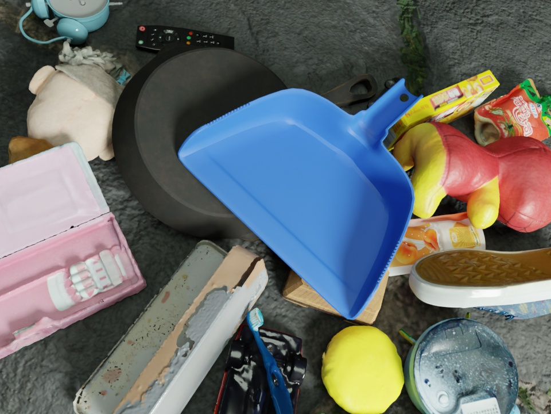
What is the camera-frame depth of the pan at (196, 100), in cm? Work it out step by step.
Opposite edges: (198, 46), (198, 236)
True span across the view ≈ 22.5 cm
Apparent span = 236 - 46 = 190 px
Focal length ≈ 530 px
Depth = focal length * true span / apparent span = 530 * 22.5 / 190 = 62.8 cm
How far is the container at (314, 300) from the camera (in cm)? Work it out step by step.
Opposite edges: (282, 297), (383, 298)
True span across the view ≈ 11.2 cm
Apparent span = sqrt((383 - 282)^2 + (298 - 297)^2) = 101 px
Depth = focal length * true span / apparent span = 530 * 11.2 / 101 = 58.8 cm
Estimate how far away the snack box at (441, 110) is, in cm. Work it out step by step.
Opposite edges: (385, 138), (499, 85)
True span across the view ≈ 16.3 cm
Apparent span = sqrt((499 - 385)^2 + (138 - 85)^2) = 126 px
Depth = focal length * true span / apparent span = 530 * 16.3 / 126 = 68.6 cm
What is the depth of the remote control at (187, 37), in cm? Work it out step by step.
Opposite edges: (135, 38), (234, 38)
True span across the view ≈ 12.9 cm
Apparent span = 234 - 135 = 99 px
Depth = focal length * true span / apparent span = 530 * 12.9 / 99 = 69.1 cm
